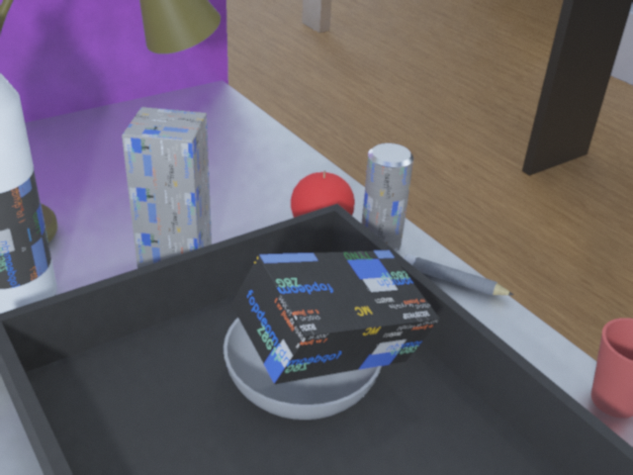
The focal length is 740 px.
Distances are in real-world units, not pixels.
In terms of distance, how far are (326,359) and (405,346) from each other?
3.74 inches

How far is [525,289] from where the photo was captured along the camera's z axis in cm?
213.2

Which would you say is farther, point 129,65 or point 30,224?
point 129,65

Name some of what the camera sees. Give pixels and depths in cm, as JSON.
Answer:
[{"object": "marker", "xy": [457, 276], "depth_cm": 86.9}, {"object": "can", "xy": [387, 192], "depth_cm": 85.9}, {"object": "box", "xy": [330, 313], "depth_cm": 60.7}]

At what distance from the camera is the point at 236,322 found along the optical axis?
0.726m

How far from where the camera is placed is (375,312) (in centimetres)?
63.6

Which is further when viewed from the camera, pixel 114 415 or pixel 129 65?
pixel 129 65

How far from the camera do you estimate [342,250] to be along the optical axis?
87.2 cm

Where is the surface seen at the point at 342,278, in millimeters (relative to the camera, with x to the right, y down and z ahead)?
(23, 36, 651)

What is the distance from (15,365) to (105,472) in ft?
0.396

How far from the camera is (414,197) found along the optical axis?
251.3cm

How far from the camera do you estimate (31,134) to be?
1129 millimetres

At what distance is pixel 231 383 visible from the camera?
0.728 metres

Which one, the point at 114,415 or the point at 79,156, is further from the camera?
the point at 79,156

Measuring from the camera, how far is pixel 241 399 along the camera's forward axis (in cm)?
71.2

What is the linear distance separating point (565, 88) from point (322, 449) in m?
2.148

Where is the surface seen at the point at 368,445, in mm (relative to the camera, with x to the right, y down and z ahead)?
(48, 191, 674)

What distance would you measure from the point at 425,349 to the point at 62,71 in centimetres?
73.7
